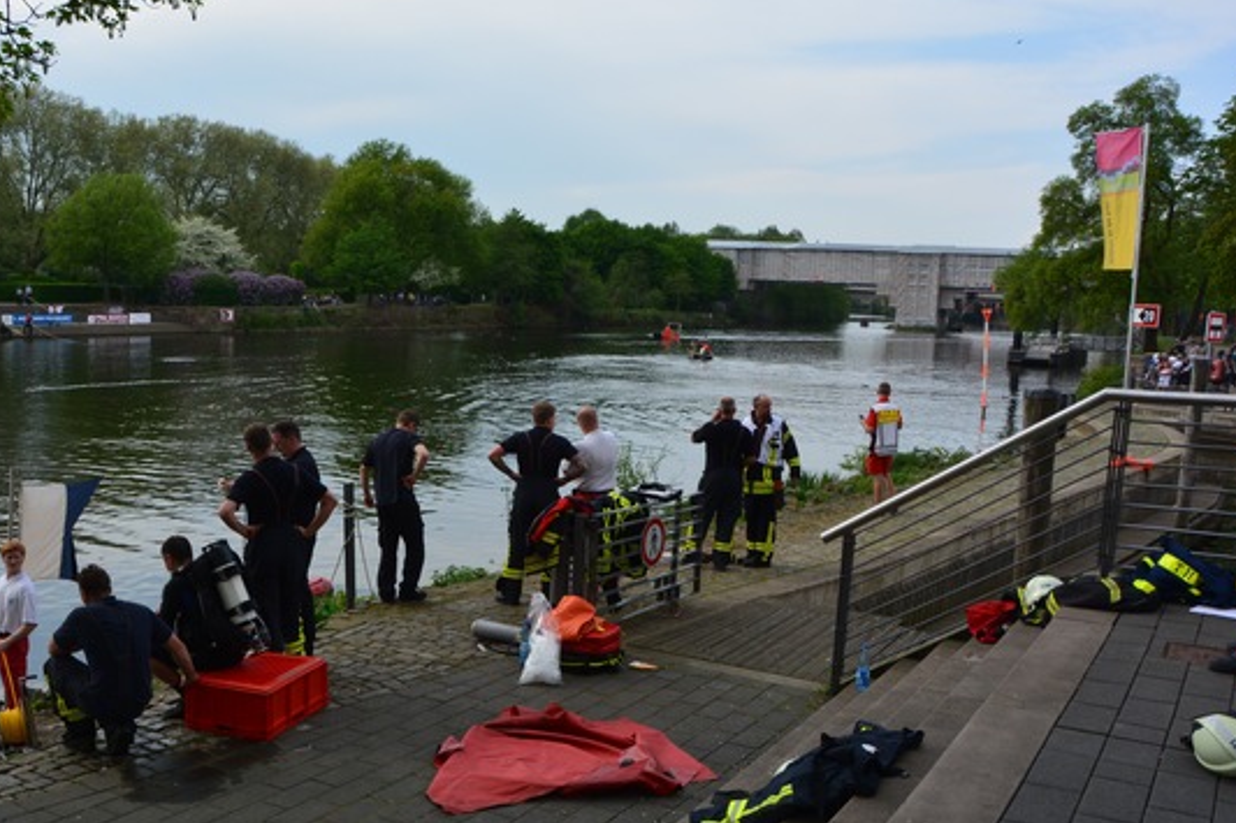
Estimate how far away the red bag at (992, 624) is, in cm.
773.0
